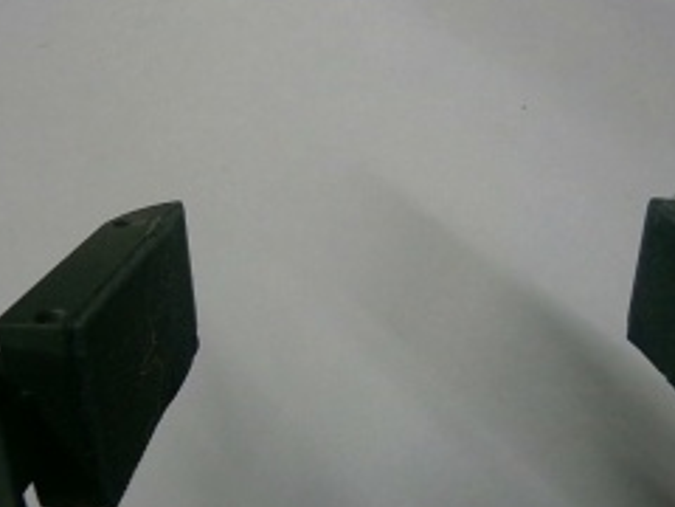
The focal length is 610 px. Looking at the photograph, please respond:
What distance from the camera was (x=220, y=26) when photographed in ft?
0.679

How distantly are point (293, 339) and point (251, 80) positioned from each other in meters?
0.088

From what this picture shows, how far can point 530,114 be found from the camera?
0.155m

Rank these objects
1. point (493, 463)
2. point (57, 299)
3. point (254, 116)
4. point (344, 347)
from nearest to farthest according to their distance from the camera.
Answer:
point (57, 299) → point (493, 463) → point (344, 347) → point (254, 116)

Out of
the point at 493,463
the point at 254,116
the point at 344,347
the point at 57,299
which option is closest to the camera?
the point at 57,299

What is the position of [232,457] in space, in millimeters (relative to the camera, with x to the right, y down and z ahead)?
(-24, 46, 140)

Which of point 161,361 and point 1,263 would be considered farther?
point 1,263

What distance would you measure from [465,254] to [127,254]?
83 millimetres

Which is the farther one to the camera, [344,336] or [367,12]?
[367,12]

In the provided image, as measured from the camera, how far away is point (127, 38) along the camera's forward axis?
0.221 metres

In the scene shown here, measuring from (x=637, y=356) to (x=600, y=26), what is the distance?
9.0 cm

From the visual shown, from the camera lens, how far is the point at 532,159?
0.149 m

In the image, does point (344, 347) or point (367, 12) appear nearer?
point (344, 347)

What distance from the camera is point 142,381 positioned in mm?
83

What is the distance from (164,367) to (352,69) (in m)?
0.119

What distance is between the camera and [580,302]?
0.129 meters

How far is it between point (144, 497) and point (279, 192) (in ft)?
0.270

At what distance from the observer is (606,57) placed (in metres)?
0.155

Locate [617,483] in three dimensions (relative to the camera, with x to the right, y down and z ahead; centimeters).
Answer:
(5.3, 4.3, 11.2)

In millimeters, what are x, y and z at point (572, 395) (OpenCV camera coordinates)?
(48, 29, 122)

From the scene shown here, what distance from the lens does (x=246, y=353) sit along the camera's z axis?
151 mm

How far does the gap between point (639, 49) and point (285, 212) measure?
0.101 m

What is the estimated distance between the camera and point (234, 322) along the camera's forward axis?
0.512ft
